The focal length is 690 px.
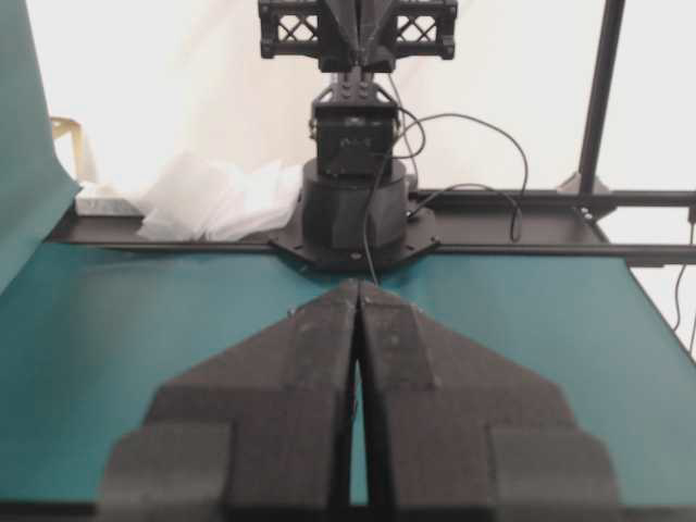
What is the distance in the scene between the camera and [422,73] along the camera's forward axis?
3.697ft

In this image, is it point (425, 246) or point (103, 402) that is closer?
point (103, 402)

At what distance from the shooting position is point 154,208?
771mm

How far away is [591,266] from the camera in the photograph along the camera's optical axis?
70.3cm

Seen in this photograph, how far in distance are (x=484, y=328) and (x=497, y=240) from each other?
173 millimetres

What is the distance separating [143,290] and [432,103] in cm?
65.5

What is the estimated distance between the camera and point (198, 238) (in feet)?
2.50

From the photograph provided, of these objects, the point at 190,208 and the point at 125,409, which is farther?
the point at 190,208

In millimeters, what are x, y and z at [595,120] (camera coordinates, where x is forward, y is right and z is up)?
(890, 335, 176)

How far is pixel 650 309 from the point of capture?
64.0 cm

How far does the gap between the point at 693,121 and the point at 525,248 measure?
565 millimetres

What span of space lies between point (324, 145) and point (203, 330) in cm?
20.4

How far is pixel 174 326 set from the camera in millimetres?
622

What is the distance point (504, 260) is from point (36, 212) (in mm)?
504

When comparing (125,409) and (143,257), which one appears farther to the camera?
(143,257)

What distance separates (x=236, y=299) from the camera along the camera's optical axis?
659mm

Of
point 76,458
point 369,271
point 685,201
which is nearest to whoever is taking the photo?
point 76,458

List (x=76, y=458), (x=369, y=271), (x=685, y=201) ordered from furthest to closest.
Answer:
(x=685, y=201), (x=369, y=271), (x=76, y=458)

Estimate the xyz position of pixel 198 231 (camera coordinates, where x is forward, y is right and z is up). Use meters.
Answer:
(0.756, -0.150, 0.028)

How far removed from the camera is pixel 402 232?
0.73 meters

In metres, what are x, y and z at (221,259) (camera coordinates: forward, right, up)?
(0.723, -0.120, -0.003)

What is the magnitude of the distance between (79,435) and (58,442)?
1.5cm

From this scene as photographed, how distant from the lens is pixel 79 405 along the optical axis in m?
0.53
